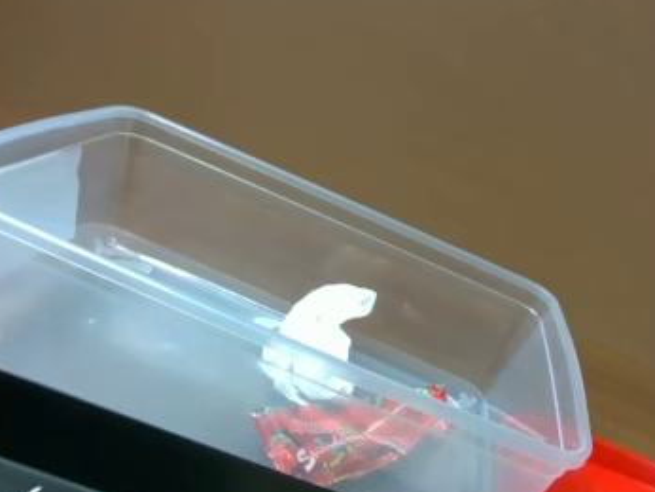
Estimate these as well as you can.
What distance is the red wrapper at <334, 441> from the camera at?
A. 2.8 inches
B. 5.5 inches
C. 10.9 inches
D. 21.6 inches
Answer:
C.
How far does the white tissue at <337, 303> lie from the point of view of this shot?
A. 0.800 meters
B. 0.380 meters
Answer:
B.
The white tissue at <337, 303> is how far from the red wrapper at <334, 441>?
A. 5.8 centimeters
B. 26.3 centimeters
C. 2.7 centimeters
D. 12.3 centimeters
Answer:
D.
